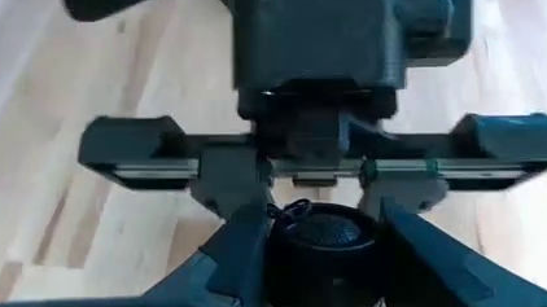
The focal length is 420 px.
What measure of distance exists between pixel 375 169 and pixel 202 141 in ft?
0.214

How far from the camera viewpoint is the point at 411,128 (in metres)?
0.272

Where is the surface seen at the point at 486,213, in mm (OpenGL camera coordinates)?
(126, -35, -244)

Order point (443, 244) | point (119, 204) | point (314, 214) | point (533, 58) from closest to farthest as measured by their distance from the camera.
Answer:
point (443, 244) → point (314, 214) → point (119, 204) → point (533, 58)

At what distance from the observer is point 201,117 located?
274 millimetres

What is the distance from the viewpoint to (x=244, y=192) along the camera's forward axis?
0.493ft

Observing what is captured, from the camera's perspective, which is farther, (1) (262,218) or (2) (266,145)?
(2) (266,145)

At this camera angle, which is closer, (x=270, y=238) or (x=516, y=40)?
(x=270, y=238)

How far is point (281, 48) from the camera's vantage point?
0.107 m

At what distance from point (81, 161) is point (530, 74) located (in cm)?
29.8

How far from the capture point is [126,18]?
0.314 meters

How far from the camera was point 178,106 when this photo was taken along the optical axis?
0.277 metres

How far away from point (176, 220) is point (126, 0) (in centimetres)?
13.9

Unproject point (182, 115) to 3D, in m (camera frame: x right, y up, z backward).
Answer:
(-0.058, 0.024, -0.274)

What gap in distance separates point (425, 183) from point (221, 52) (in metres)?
0.198

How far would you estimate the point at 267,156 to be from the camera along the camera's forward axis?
16.2cm

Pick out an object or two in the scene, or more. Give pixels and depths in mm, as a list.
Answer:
- black round cap [324, 270]: 87 mm

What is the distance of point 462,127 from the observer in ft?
0.503
